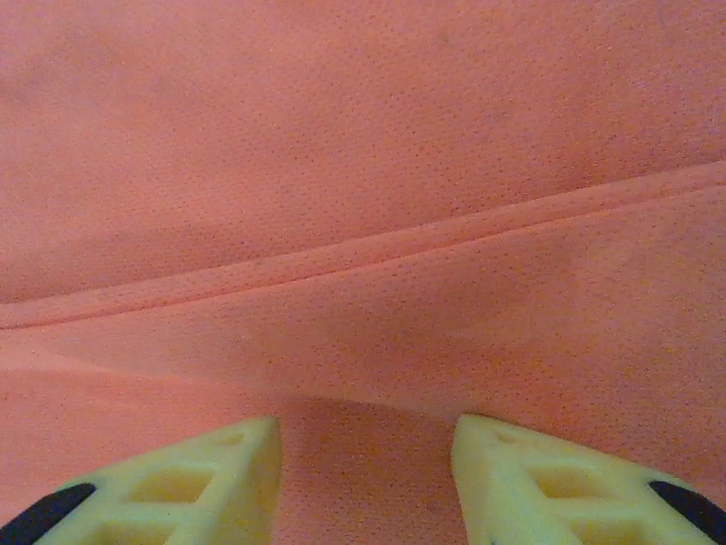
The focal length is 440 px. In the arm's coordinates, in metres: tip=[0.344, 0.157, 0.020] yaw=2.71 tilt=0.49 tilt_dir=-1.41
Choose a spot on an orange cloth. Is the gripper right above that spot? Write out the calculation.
Orange cloth: pixel (366, 224)
Spot straight below the gripper: (374, 427)
Gap right in the image ≈ -0.002 m
Gap up in the image ≈ 0.044 m
Image right, in the arm's axes = (cos(yaw), sin(yaw)) = (cos(2.71), sin(2.71)) = (-0.908, 0.418)
Image up, in the arm's axes = (-sin(yaw), cos(yaw)) = (-0.418, -0.908)
Move = gap right * image right + gap up * image up = -0.002 * (-0.908, 0.418) + 0.044 * (-0.418, -0.908) = (-0.017, -0.041) m
New position = tip + move = (0.344, 0.157) + (-0.017, -0.041) = (0.327, 0.116) m
Length of the move = sqrt((-0.017)^2 + (-0.041)^2) = 0.044 m
Lined up (within 0.02 m)? 0.044 >= 0.02, so no
